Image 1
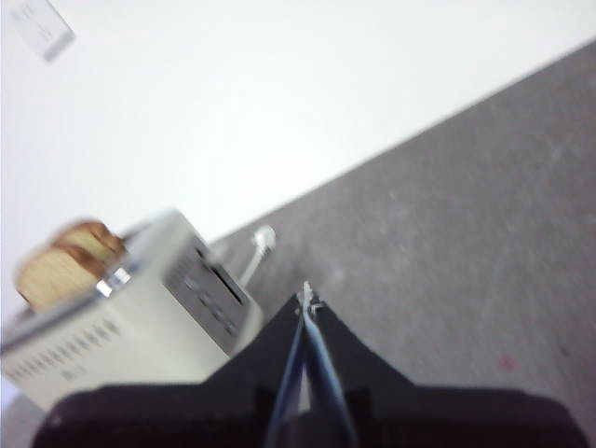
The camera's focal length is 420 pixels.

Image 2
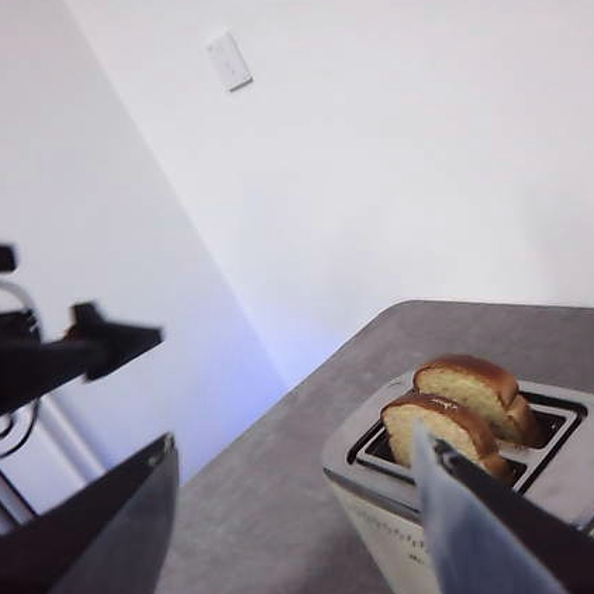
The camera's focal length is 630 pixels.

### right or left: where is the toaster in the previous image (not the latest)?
Left

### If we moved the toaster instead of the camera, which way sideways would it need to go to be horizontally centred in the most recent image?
Left

